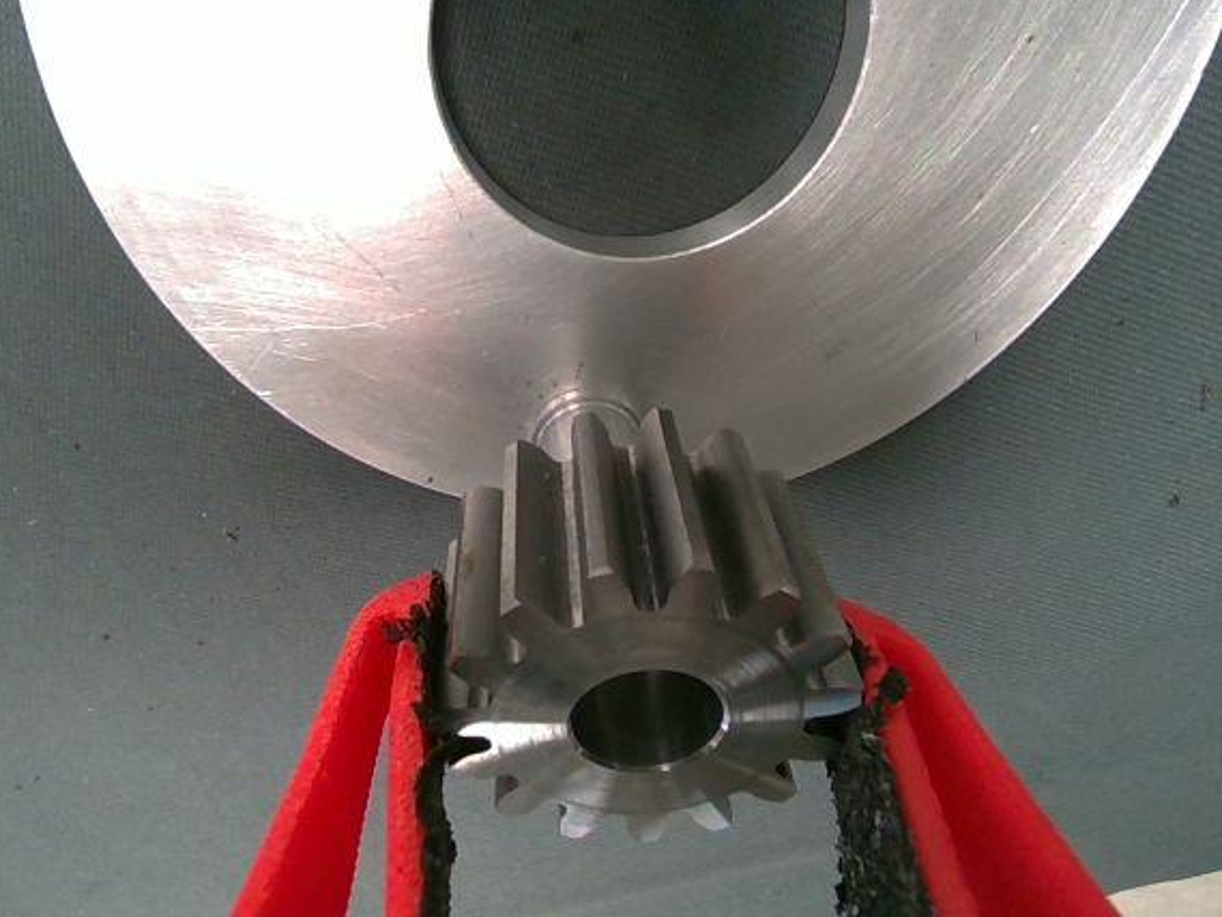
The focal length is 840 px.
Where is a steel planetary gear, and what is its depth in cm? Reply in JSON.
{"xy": [651, 636], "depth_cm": 7.4}
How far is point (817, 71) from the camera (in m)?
0.10
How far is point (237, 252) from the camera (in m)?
0.10
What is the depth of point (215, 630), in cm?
14.6
